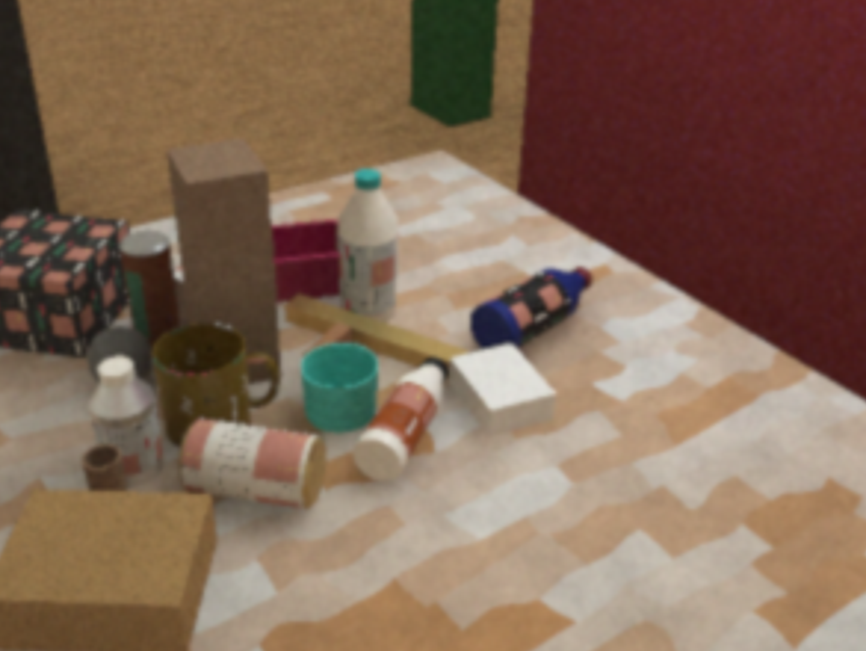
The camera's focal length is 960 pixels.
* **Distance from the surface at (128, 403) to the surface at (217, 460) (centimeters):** 9
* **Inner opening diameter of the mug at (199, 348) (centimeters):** 9
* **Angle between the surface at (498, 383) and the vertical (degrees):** 90
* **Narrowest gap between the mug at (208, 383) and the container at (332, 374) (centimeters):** 2
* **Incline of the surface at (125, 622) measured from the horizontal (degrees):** 90
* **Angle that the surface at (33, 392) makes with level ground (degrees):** 0
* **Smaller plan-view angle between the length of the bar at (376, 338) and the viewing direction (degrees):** 62
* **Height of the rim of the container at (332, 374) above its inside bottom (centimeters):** 6
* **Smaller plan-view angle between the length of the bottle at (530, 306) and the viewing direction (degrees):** 43
